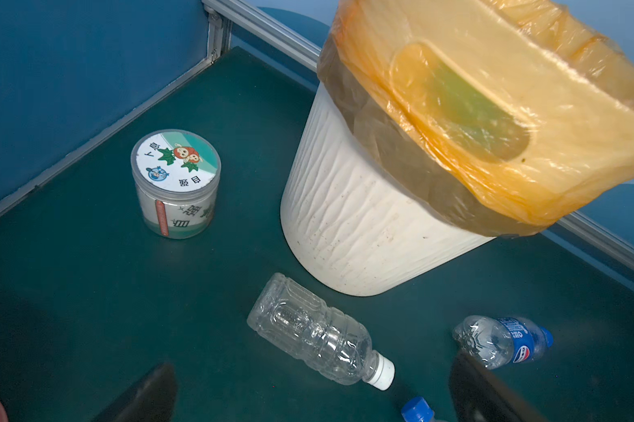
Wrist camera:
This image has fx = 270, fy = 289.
A hand reaching in from which edge of the photo is more likely to knock the blue-capped bottle at (501, 341), right or left?
Right.
Which of the image's two halves, left or right, should you print if you want the blue-capped bottle at (501, 341) in the print?
Right.
